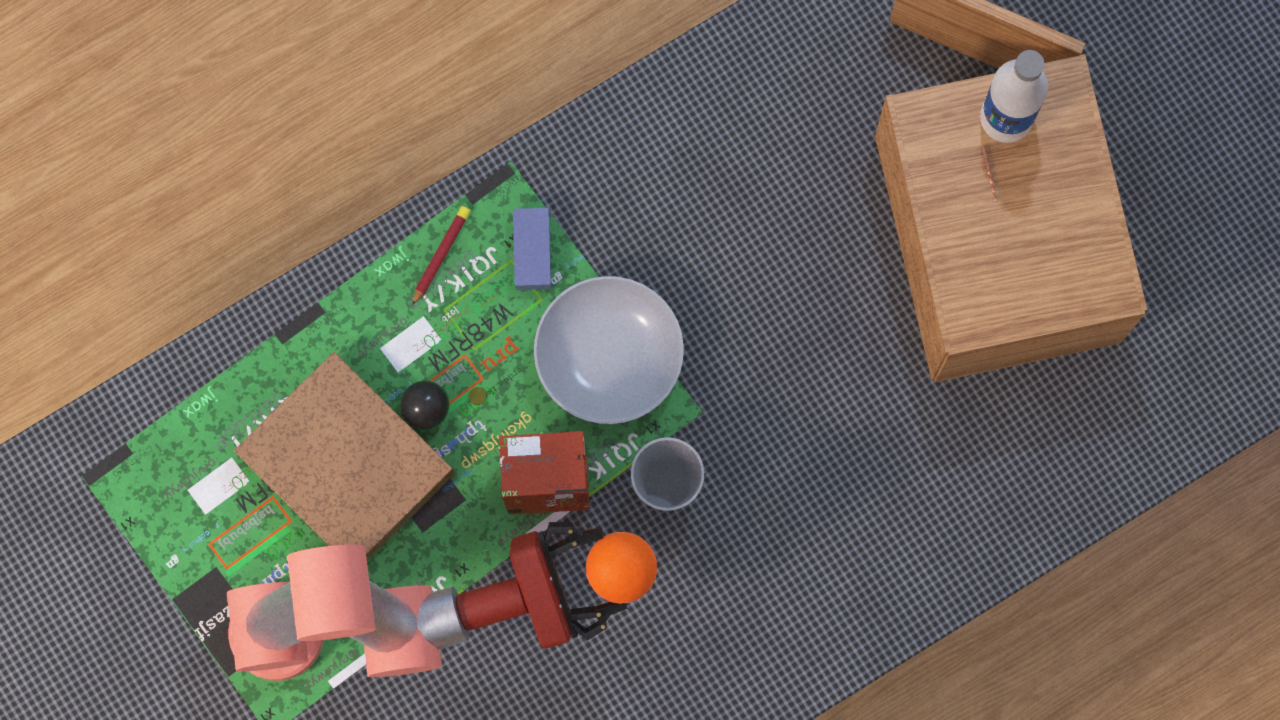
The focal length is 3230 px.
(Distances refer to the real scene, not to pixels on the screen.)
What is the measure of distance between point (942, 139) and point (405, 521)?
2.486ft

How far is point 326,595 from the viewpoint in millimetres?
3332

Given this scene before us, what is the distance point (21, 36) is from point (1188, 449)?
1928 millimetres

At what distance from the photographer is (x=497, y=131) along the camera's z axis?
4.721 metres

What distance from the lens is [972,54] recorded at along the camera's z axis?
3821 millimetres

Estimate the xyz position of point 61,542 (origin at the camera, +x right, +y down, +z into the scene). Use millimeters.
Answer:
(-671, 212, 3746)

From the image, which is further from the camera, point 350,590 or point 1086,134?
point 1086,134

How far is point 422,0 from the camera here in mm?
4755

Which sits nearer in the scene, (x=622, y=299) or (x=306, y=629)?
(x=306, y=629)

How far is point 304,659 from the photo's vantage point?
3.603 m

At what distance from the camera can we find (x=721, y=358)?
12.392 feet

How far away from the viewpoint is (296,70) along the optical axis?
473.8 cm

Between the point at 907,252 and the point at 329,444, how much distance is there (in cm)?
70.4

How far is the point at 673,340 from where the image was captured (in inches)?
147.72

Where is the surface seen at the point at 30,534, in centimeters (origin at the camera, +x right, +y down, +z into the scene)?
(-70.7, 20.3, 374.8)

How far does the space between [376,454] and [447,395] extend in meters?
0.118
